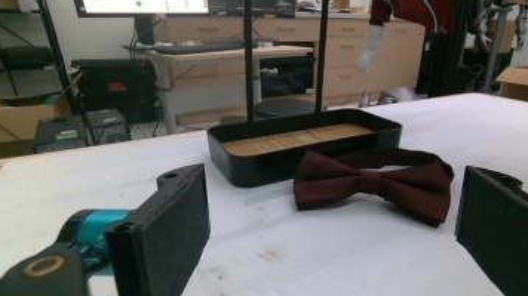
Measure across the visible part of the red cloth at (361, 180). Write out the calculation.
Real size ≈ 12.3 cm
Edge pixels: (295, 172), (448, 191)
Size in pixels = sqrt((448 - 295)^2 + (191 - 172)^2) = 154 px
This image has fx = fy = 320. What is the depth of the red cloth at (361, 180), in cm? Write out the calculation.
Depth = focal length * real size / size in pixels = 320 * 12.3 / 154 = 25.6 cm
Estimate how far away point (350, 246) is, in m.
0.214
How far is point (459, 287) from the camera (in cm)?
18.2
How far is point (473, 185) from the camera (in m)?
0.087
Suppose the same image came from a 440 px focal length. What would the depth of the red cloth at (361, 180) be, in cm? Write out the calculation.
Depth = focal length * real size / size in pixels = 440 * 12.3 / 154 = 35.1 cm
